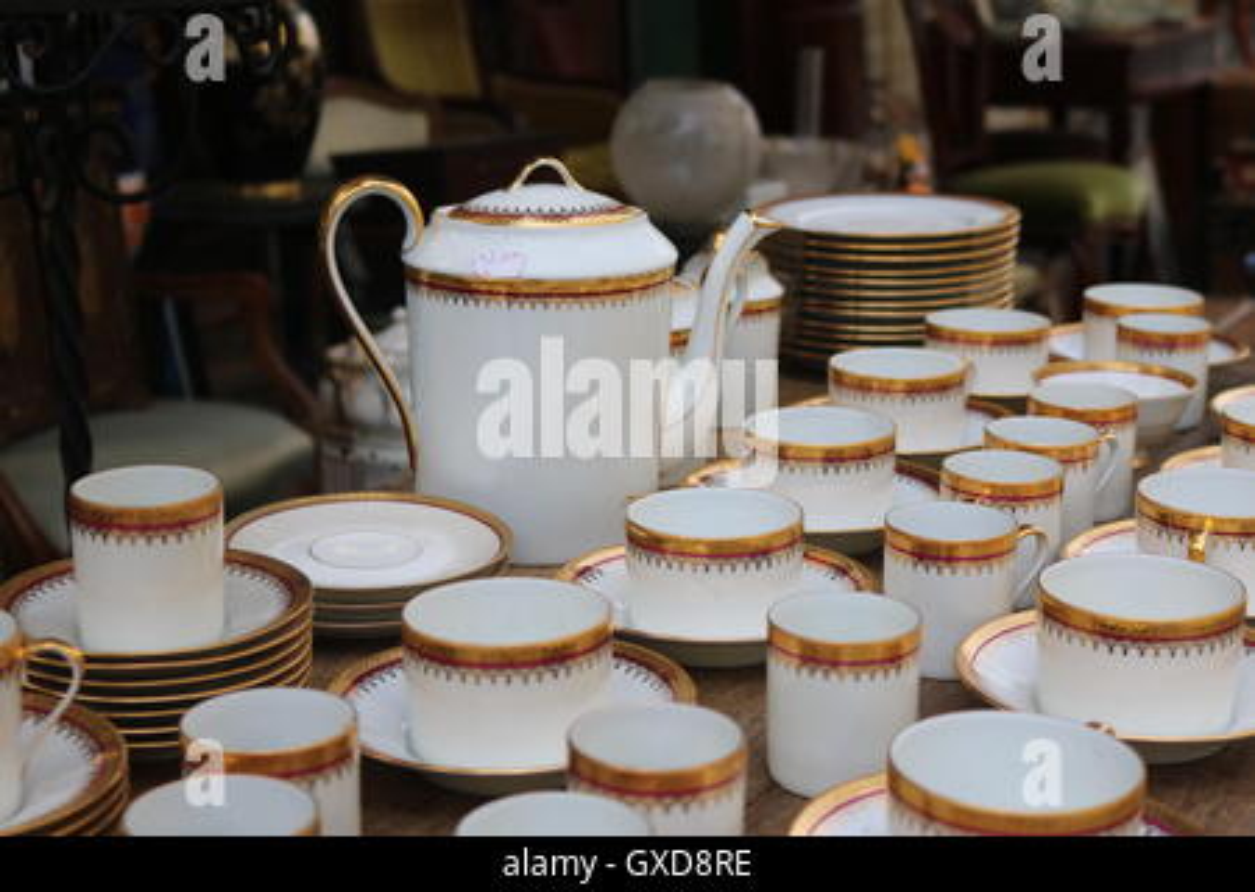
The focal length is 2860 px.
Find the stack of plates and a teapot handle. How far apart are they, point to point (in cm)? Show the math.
Stack of plates: pixel (375, 553), depth ≈ 134.5 cm
Teapot handle: pixel (347, 299), depth ≈ 138.1 cm
Offset across the image ≈ 12.2 cm
Depth offset = 138.1 - 134.5 = 3.6 cm
Distance = sqrt(offset across the image^2 + depth offset^2) = sqrt(12.2^2 + 3.6^2) = 12.7 cm
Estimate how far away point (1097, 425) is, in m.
1.441
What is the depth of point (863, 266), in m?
1.749
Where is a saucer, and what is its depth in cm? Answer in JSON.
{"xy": [874, 812], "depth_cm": 109.2}
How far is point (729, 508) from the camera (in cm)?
128.4
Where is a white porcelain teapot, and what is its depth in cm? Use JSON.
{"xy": [545, 349], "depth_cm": 134.1}
